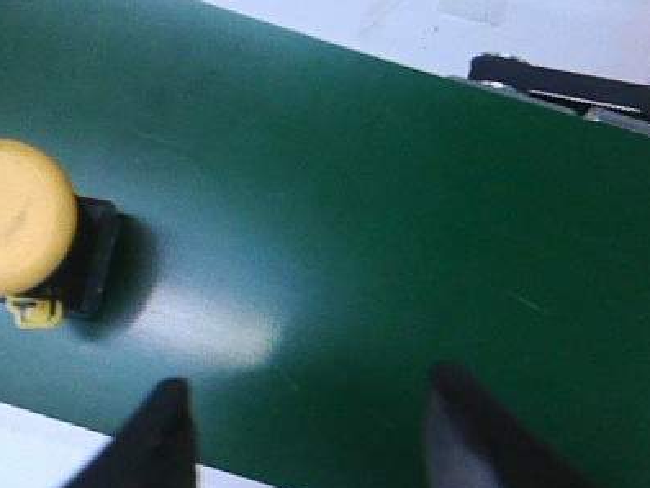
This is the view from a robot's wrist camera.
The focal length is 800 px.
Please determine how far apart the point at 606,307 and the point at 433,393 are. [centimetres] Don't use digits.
eighteen centimetres

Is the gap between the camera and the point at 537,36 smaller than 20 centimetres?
no

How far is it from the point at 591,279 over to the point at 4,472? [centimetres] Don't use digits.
twenty-three centimetres

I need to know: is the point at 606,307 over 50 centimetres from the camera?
no

